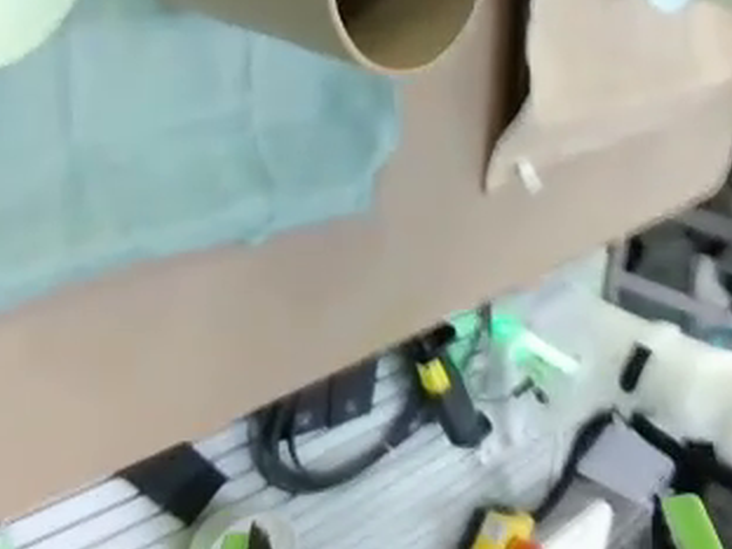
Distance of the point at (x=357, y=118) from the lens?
20.8 inches.

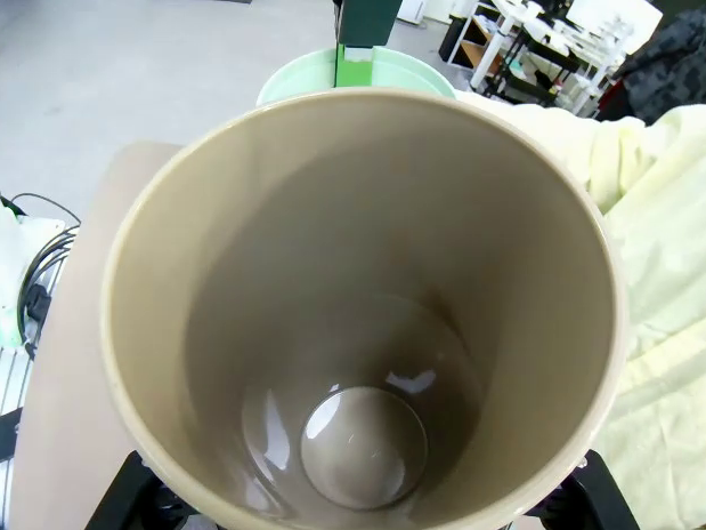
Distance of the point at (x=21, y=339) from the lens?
18.5 inches.

